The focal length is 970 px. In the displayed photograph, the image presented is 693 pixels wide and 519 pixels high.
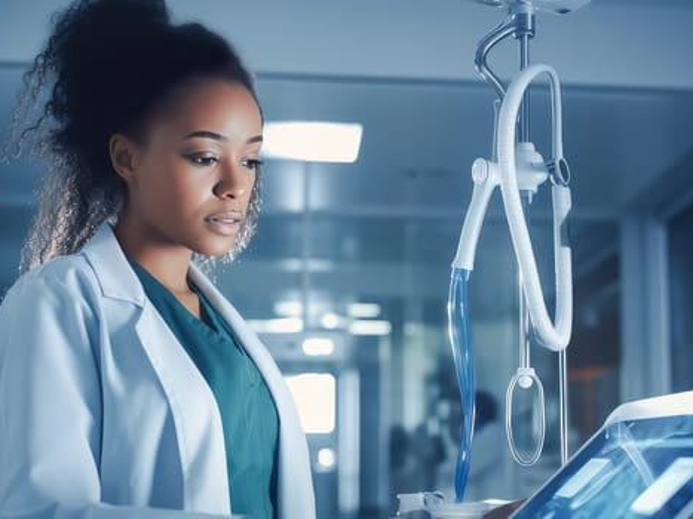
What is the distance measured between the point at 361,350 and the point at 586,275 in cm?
143

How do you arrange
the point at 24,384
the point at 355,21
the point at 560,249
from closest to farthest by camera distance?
the point at 24,384, the point at 560,249, the point at 355,21

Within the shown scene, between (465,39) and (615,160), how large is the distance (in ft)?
4.91

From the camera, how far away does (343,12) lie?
304cm

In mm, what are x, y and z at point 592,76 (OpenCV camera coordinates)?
(807, -601, 3140)

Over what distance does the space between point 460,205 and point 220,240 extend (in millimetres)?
4175

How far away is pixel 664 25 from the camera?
10.3ft

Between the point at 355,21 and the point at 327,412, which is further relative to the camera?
the point at 327,412

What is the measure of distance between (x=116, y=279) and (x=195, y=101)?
9.1 inches

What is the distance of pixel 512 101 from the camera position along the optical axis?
1.04 metres

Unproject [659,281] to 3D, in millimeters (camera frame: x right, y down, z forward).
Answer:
(1663, 114, 5079)

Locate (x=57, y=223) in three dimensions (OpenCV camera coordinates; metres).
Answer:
(-0.38, -0.05, 1.29)

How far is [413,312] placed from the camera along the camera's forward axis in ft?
17.4

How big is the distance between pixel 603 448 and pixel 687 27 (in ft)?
8.62

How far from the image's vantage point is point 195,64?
1.19m

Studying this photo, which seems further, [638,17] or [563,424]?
[638,17]

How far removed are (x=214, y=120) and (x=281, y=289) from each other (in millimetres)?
4190

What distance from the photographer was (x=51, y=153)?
4.21 ft

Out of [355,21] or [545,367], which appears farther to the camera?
[545,367]

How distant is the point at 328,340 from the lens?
499 cm

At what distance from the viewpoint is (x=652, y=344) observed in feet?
16.4

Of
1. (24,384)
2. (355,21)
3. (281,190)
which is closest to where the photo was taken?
(24,384)

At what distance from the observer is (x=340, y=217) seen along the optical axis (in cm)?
534
